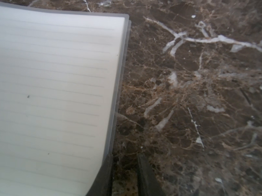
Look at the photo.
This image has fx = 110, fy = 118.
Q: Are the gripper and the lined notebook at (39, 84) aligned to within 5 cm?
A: no
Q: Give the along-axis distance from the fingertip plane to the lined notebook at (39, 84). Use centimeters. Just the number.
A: 5
